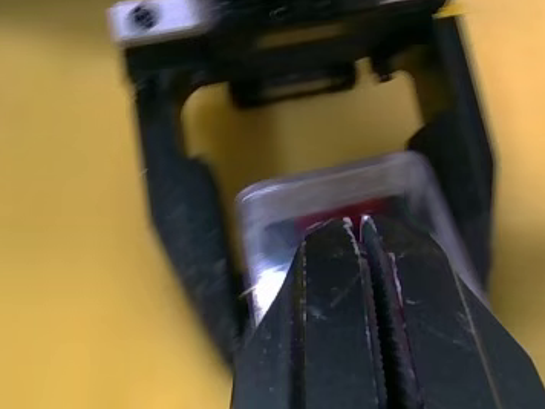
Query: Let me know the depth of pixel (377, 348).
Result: 0.063 meters
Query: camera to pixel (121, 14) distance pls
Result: 0.132 meters
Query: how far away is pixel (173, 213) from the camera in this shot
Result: 0.131 meters
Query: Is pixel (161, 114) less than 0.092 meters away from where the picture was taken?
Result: no
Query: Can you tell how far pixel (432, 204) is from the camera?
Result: 0.128 meters
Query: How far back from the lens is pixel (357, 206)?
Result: 0.127 meters
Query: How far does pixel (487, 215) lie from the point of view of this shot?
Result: 0.132 meters
